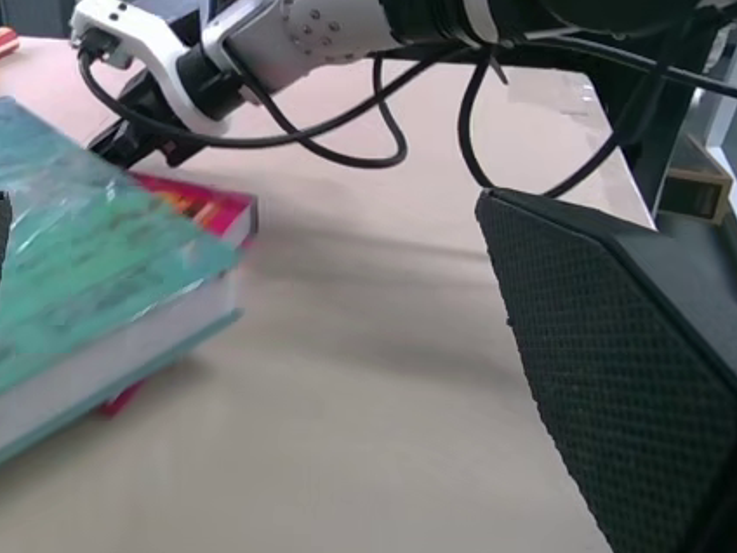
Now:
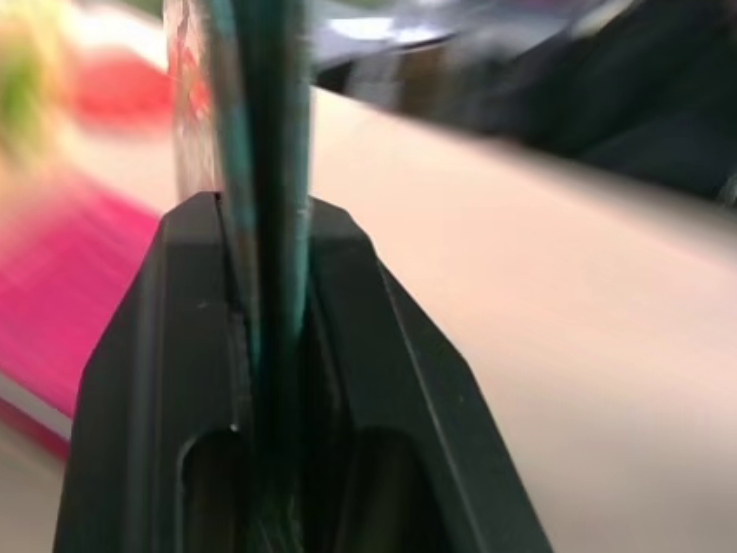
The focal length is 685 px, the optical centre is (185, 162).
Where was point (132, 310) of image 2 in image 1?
on the gripper
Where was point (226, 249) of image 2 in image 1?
on the gripper
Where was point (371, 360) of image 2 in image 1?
on the gripper
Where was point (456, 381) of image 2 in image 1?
on the gripper
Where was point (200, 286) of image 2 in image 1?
on the gripper
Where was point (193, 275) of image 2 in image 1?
on the gripper
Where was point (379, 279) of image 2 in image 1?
on the gripper
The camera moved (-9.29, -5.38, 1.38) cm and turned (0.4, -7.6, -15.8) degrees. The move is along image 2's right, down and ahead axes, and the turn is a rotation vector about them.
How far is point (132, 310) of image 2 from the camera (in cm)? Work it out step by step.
In image 1: it moves with the camera, so can't triangulate
Depth ≈ 6.8 cm
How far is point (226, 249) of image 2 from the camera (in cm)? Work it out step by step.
In image 1: it moves with the camera, so can't triangulate
Depth ≈ 7.1 cm
